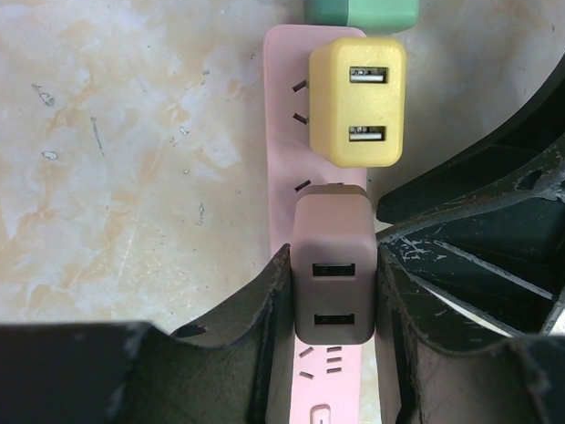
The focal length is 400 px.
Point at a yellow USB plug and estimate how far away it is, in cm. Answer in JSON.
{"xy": [357, 64], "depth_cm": 11.9}
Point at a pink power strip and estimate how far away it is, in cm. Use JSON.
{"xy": [325, 365], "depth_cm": 19.9}
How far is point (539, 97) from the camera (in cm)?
16.1
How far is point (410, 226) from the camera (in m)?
0.16
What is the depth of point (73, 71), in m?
0.17
